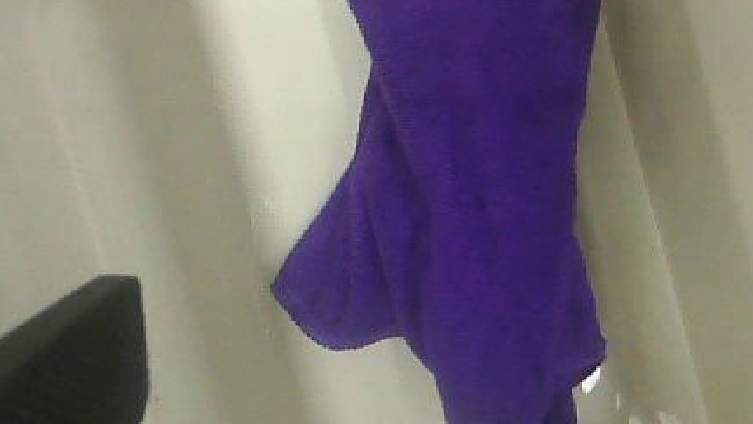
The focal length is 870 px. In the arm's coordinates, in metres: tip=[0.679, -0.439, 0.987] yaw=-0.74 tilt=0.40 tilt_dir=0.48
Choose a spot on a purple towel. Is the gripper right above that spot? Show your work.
Purple towel: pixel (469, 180)
Spot straight below the gripper: (381, 209)
Gap right in the image ≈ 0.027 m
Gap up in the image ≈ 0.011 m
Image right, in the arm's axes = (cos(yaw), sin(yaw)) = (cos(-0.74), sin(-0.74)) = (0.738, -0.674)
Image up, in the arm's axes = (-sin(yaw), cos(yaw)) = (0.674, 0.738)
Move = gap right × image right + gap up × image up = 0.027 × (0.738, -0.674) + 0.011 × (0.674, 0.738) = (0.027, -0.010) m
New position = tip + move = (0.679, -0.439) + (0.027, -0.010) = (0.706, -0.449) m
Distance to move = √(0.027² + (-0.010)²) = 0.029 m
Lined up (within 0.02 m)? 0.029 ≥ 0.02, so no
